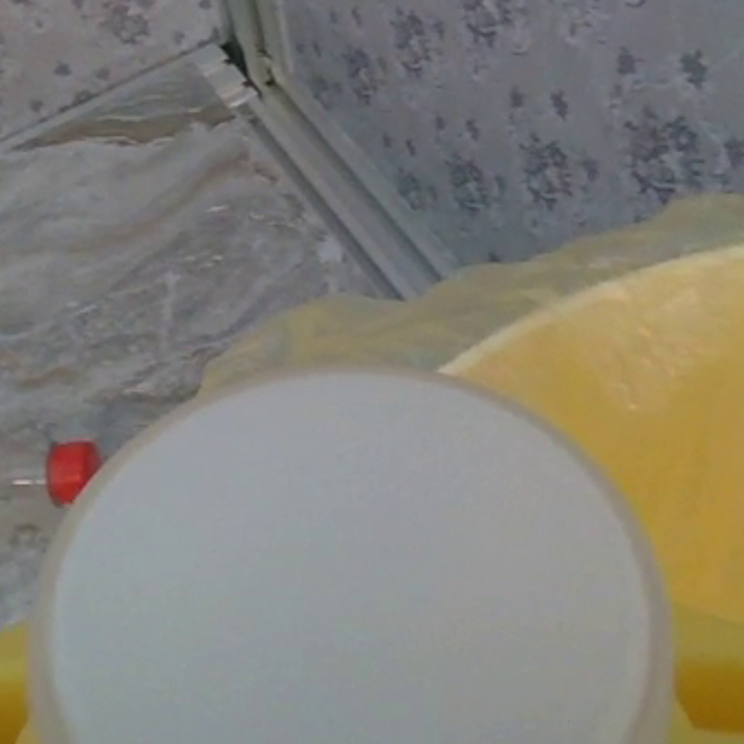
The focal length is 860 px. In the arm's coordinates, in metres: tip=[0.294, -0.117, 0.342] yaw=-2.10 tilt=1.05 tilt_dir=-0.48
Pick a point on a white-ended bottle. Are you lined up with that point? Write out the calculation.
White-ended bottle: pixel (348, 595)
Where the gripper would land if lowered straight down: (349, 623)
Error right in the image ≈ 0.003 m
Error up in the image ≈ -0.007 m, after correcting for the viewing angle (in raw pixels, the point is above the landing spot)
Image right, in the arm's axes = (cos(yaw), sin(yaw)) = (cos(-2.10), sin(-2.10)) = (-0.505, -0.863)
Image up, in the arm's axes = (-sin(yaw), cos(yaw)) = (0.863, -0.505)
Move = error right × image right + error up × image up = 0.003 × (-0.505, -0.863) + (-0.007) × (0.863, -0.505) = (-0.008, 0.001) m
Goal = tip + move = (0.294, -0.117) + (-0.008, 0.001) = (0.286, -0.116) m
Distance to move = √((-0.008)² + 0.001²) = 0.008 m
Lined up (within 0.02 m)? 0.008 < 0.02, so yes
